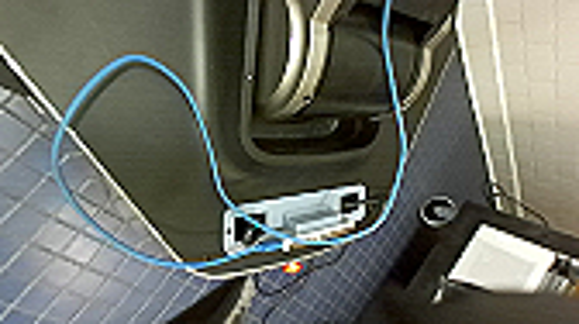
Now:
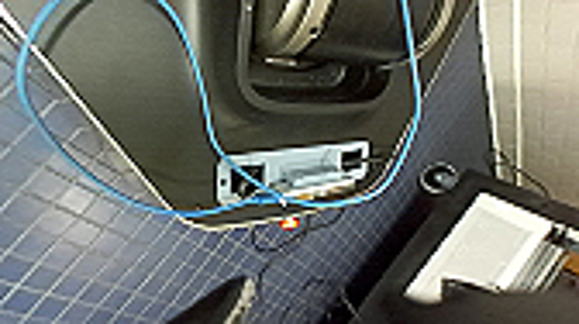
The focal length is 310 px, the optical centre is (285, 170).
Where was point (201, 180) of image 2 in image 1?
[208, 231]
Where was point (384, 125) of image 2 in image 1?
[377, 169]
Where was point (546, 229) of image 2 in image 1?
[549, 260]
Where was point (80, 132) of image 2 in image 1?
[90, 184]
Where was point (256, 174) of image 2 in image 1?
[260, 221]
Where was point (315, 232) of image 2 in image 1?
[319, 271]
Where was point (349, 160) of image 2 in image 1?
[350, 202]
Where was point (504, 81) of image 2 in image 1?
[493, 115]
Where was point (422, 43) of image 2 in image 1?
[405, 98]
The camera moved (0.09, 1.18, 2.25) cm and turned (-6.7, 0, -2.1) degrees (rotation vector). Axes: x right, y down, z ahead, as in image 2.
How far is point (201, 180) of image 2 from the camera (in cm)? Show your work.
Match in image 1: (208, 231)
Lens distortion: small
With the camera's turn undone = (208, 231) rotated by (6.7, 0, 2.1) degrees = (208, 191)
Disparity in y = 191 - 180 = 11 px
Pixels from centre = 191 - 170 = 21 px
Depth = (focal length * move down - pixels from centre * move ahead) / disparity = (310 * 1.18 - 21 * 2.25) / 11 = (365.8 - 47.25) / 11 = 318.55 / 11 = 29.0 cm
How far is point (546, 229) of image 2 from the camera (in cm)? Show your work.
Match in image 1: (549, 260)
Lens distortion: small
With the camera's turn undone = (549, 260) rotated by (6.7, 0, 2.1) degrees = (539, 231)
Disparity in x = 539 - 546 = -7 px, too small to triangulate
Depth ≈ 91.1 cm
